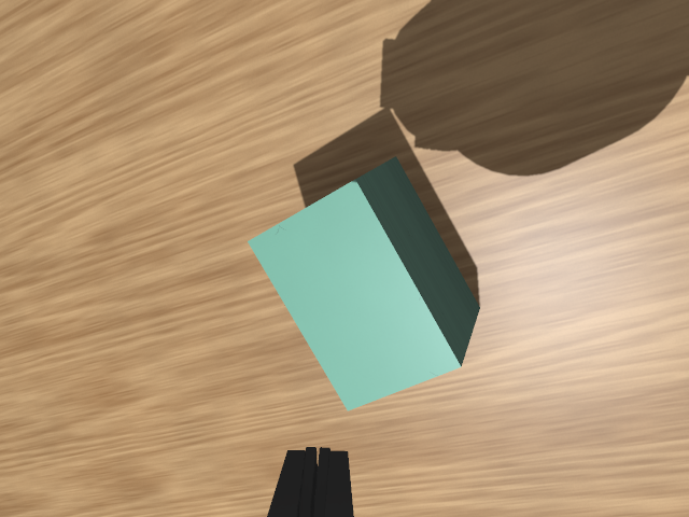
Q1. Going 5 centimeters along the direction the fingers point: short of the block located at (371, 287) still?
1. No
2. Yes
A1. 2. Yes

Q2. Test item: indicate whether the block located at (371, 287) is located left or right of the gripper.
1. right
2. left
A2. 1. right

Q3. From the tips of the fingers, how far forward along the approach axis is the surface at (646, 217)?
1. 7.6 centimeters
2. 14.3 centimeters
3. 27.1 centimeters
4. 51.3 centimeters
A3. 2. 14.3 centimeters

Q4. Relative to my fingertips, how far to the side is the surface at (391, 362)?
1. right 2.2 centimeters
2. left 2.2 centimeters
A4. 1. right 2.2 centimeters

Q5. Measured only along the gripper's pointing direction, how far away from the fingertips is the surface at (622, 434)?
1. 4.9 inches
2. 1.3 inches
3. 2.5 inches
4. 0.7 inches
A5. 1. 4.9 inches

